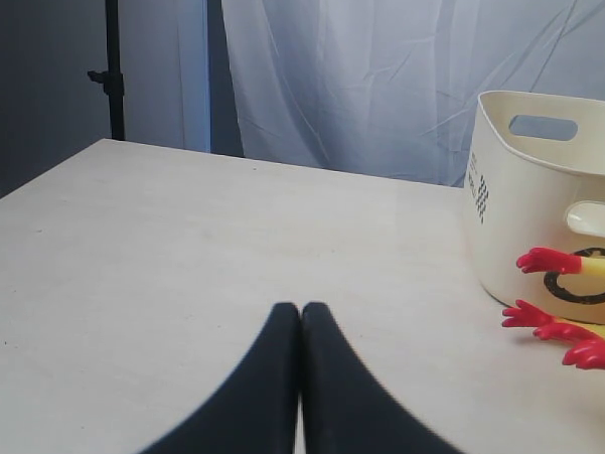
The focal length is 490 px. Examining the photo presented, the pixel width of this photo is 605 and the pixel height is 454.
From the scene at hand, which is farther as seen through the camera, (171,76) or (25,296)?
(171,76)

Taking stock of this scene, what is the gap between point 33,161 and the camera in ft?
4.04

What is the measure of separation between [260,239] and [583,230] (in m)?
0.30

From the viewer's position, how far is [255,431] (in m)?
0.07

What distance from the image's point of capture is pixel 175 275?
0.47 meters

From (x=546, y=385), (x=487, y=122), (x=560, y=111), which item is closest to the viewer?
(x=546, y=385)

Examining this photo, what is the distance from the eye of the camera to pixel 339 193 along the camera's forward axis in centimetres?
64.3

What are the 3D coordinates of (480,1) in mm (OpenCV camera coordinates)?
(250, -317, 693)

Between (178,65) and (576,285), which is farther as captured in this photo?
(178,65)

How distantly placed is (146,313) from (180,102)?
80.0cm

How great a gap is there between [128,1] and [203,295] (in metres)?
0.85

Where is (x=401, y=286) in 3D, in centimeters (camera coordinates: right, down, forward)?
(9.4, 5.7, 47.9)

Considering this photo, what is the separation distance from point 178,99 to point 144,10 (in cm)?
19.3

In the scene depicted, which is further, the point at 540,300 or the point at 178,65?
the point at 178,65

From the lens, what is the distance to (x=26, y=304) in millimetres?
419

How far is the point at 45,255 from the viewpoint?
18.89 inches

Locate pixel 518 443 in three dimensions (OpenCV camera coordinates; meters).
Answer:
(0.142, 0.142, 0.338)

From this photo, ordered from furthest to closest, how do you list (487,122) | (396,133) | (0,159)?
(0,159), (396,133), (487,122)

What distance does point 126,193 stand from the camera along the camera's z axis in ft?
1.96

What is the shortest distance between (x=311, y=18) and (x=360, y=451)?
0.82 meters

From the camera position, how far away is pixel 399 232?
1.859 ft

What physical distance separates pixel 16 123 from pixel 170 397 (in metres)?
1.09

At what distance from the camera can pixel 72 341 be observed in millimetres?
386
